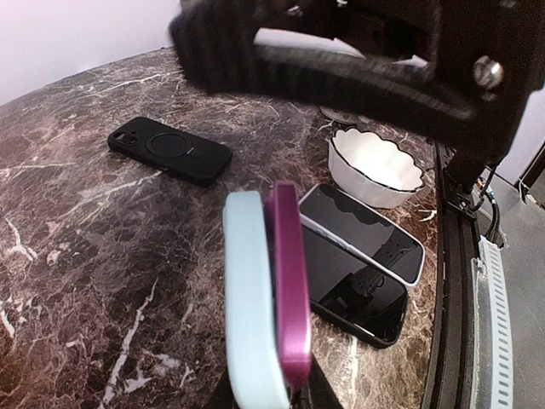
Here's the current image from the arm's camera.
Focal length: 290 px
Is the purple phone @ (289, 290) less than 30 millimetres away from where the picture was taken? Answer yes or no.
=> No.
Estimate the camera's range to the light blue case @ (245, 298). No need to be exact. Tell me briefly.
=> Estimated at 67 millimetres.
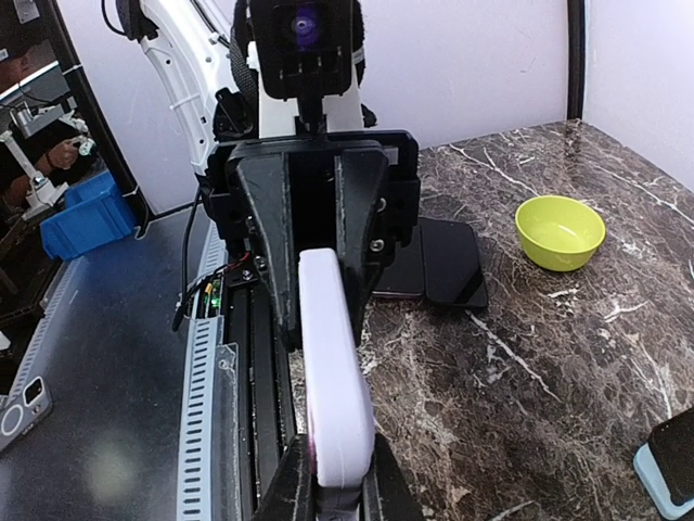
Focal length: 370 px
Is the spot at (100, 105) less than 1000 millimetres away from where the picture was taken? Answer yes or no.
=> Yes.
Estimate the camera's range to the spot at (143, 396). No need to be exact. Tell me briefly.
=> Estimated at 383 millimetres.
